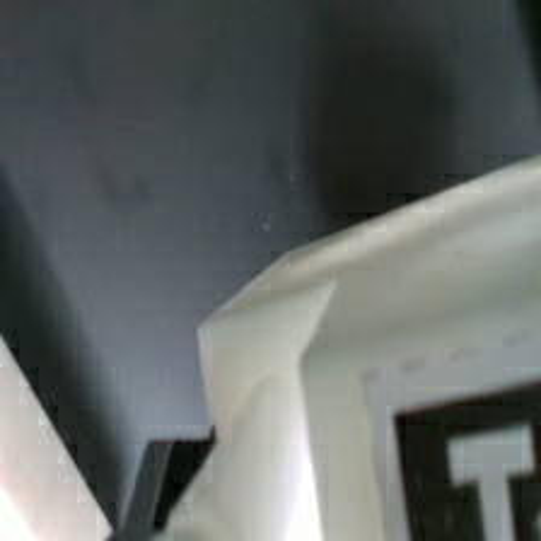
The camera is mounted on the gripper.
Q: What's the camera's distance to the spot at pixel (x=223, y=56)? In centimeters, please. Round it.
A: About 14 centimeters
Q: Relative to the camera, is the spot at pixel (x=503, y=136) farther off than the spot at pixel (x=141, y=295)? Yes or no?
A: No
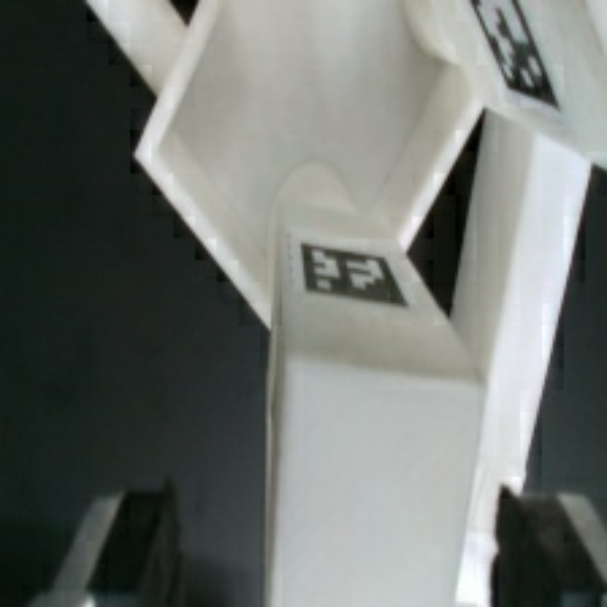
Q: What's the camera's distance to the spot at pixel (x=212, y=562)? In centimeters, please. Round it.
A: About 18 centimeters
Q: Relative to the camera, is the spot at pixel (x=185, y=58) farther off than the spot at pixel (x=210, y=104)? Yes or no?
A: No
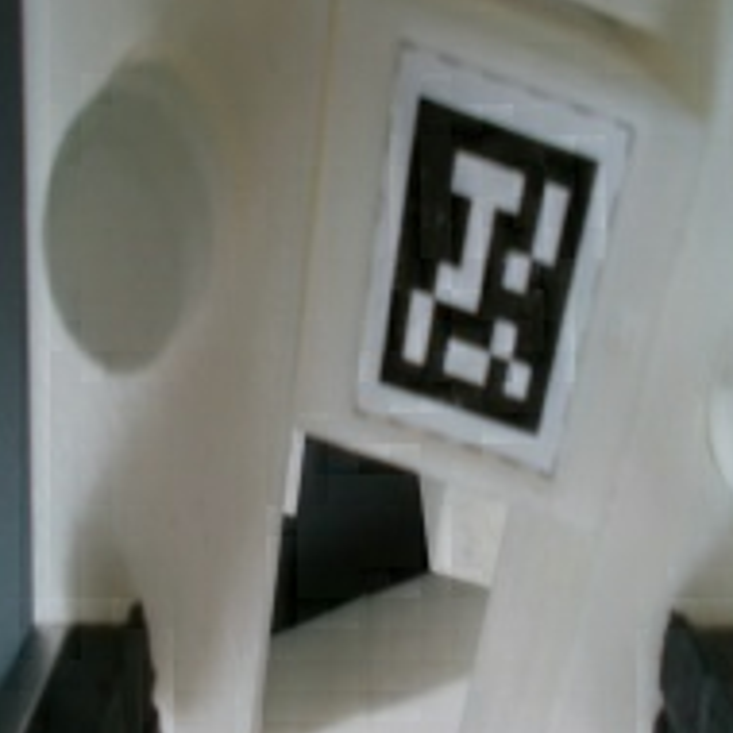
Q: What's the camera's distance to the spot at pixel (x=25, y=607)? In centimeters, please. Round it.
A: About 21 centimeters
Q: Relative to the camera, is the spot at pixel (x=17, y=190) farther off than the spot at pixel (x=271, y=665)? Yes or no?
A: No
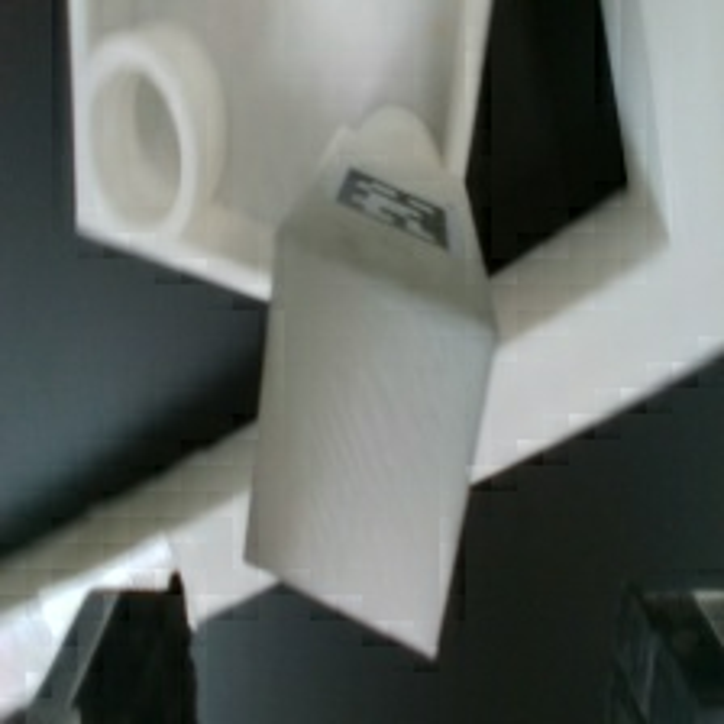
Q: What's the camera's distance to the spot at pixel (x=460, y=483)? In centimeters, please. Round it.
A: About 7 centimeters
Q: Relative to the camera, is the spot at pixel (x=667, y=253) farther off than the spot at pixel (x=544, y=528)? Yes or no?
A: No
